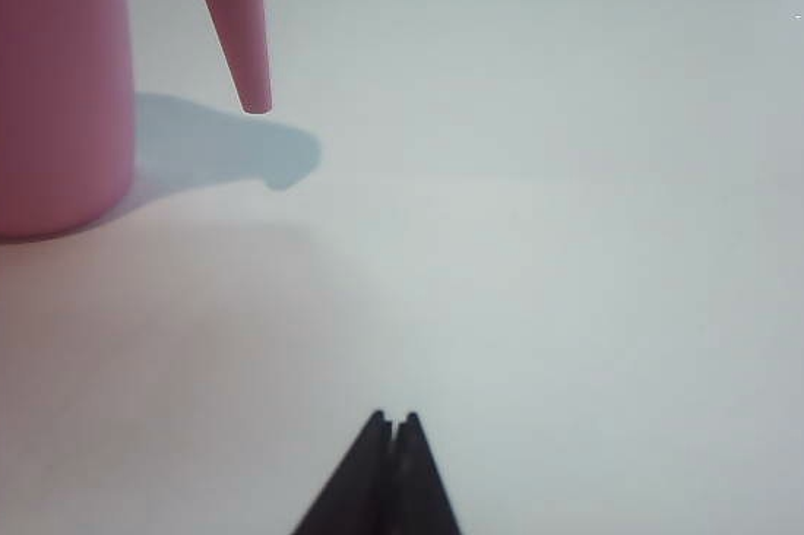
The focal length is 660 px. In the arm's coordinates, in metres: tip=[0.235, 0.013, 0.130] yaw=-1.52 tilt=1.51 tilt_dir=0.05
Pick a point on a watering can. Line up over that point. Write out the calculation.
Watering can: at (48, 40)
Spot straight below the gripper: below the image
Offset right in the image ≈ -0.152 m
Offset up in the image ≈ 0.181 m
Image right, in the arm's axes = (cos(yaw), sin(yaw)) = (cos(-1.52), sin(-1.52)) = (0.051, -0.999)
Image up, in the arm's axes = (-sin(yaw), cos(yaw)) = (0.999, 0.051)
Move = offset right × image right + offset up × image up = -0.152 × (0.051, -0.999) + 0.181 × (0.999, 0.051) = (0.173, 0.161) m
New position = tip + move = (0.235, 0.013) + (0.173, 0.161) = (0.408, 0.174) m
Distance to move = √(0.173² + 0.161²) = 0.236 m
Lined up before moving (within 0.02 m)? 0.236 ≥ 0.02, so no
